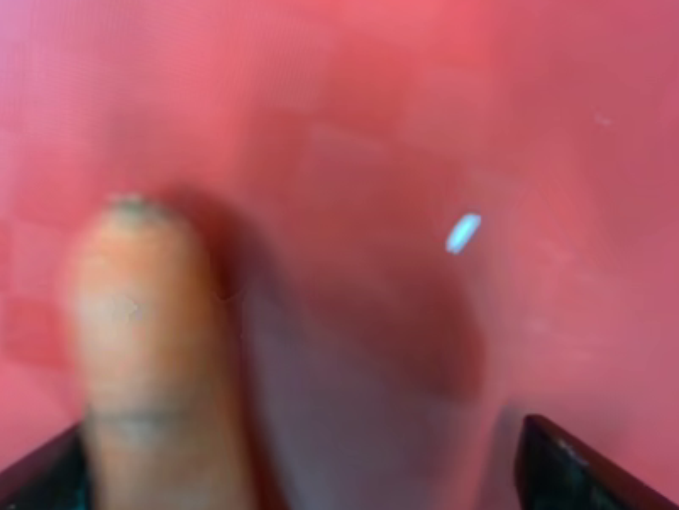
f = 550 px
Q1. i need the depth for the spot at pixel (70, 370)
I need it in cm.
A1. 9.0

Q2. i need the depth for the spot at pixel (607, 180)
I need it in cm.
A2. 9.5

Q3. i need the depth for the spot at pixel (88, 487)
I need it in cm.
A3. 8.4

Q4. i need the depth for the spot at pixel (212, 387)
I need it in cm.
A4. 8.2

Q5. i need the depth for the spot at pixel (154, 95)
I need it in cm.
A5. 7.6

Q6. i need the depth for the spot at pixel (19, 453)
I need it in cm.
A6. 9.7

